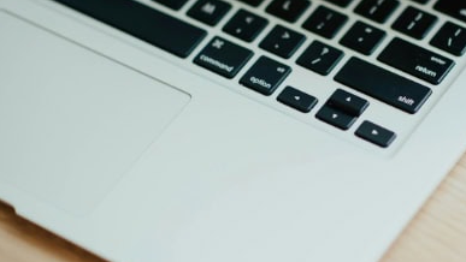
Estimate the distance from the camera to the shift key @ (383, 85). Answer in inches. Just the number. 26.4
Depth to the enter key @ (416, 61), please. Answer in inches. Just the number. 26.8
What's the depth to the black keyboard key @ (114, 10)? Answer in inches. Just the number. 28.0
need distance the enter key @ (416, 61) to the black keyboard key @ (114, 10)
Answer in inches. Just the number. 5.7
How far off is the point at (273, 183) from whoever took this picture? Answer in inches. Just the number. 25.6
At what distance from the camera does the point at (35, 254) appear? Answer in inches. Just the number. 25.7
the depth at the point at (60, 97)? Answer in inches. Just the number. 26.9
